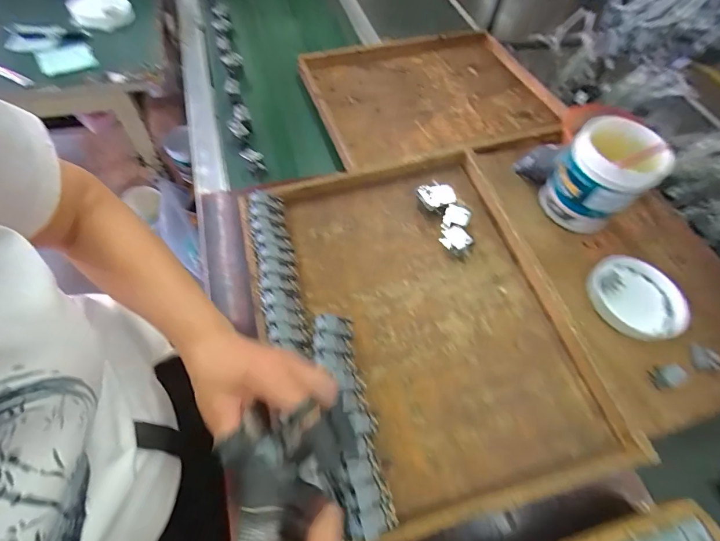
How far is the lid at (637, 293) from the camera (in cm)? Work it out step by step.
Edges: (593, 267), (685, 331)
True size: about 16.2 cm
Apparent size = sqrt((685 - 593)^2 + (331 - 267)^2) = 112 px
Focal length: about 350 px
Distance from the camera = focal length * true size / apparent size = 350 * 16.2 / 112 = 50.6 cm
